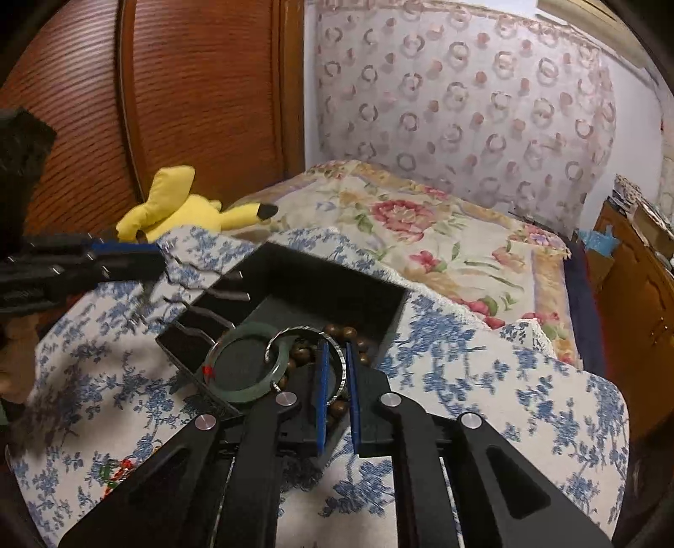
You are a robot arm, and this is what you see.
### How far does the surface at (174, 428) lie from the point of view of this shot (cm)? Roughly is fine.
Close to 15 cm.

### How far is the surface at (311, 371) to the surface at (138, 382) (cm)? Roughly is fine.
Estimated: 19 cm.

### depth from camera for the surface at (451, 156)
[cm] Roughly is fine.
157 cm.

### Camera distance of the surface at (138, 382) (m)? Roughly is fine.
0.17 m, roughly.

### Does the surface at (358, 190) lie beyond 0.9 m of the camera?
Yes.

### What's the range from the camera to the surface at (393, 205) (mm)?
I'd estimate 1034 mm.

